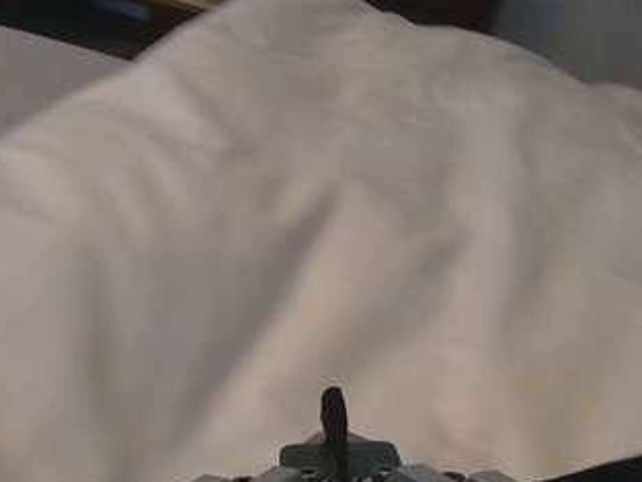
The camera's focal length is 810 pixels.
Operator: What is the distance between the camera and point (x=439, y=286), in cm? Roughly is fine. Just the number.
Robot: 42
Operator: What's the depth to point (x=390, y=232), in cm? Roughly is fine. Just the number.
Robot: 45
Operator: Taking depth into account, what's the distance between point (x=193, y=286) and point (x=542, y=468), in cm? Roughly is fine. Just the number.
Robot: 16
